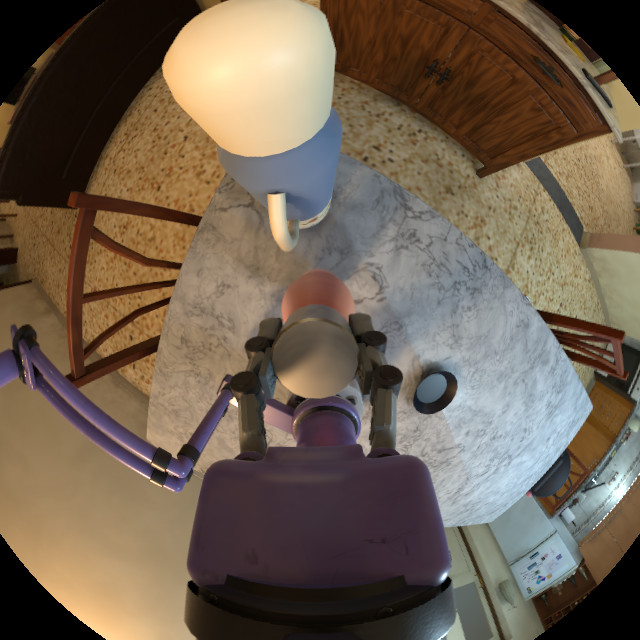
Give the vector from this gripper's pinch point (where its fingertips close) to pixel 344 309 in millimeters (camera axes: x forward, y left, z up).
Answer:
(36, -20, 19)

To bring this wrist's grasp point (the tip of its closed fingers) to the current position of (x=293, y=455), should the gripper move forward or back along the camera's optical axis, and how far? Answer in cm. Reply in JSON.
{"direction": "back", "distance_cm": 7.3}

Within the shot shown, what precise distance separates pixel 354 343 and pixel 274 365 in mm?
38

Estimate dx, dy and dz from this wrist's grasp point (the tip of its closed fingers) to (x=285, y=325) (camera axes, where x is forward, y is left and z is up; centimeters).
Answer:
(-2.1, 1.4, 0.9)

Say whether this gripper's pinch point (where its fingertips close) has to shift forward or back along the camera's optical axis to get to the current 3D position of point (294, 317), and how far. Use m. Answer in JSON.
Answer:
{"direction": "back", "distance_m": 0.019}

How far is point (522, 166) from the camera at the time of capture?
0.91 metres

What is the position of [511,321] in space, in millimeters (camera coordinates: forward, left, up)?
(415, -450, -4)

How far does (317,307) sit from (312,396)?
4.6 centimetres

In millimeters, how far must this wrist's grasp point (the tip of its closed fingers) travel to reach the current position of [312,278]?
81

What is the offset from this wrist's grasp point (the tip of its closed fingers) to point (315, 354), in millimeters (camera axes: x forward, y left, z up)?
(-26, 0, -4)

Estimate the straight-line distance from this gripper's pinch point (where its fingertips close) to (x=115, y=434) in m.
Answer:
0.22

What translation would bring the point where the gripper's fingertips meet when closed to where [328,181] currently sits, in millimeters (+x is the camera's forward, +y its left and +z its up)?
(56, -10, 138)

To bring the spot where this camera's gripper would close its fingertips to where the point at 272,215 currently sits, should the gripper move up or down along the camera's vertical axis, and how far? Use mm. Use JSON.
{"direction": "up", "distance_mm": 92}

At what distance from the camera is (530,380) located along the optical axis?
1.508 feet

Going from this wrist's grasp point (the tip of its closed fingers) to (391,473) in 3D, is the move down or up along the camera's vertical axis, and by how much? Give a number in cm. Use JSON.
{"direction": "down", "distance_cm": 2.6}

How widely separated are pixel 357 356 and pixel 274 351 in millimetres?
38

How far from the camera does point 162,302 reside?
1.556ft

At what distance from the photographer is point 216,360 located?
0.44 metres

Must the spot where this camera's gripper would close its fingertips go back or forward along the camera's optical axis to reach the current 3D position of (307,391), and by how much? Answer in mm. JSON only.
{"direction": "back", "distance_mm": 22}

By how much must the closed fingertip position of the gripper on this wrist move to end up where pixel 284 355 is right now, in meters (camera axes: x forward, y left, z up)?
(-0.026, 0.014, -0.005)
